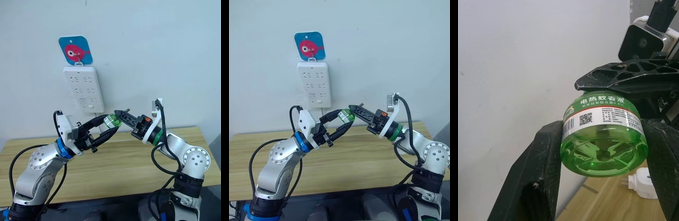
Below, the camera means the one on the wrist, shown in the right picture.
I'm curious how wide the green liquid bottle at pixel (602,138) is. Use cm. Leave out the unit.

3.7

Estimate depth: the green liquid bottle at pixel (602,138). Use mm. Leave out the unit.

76

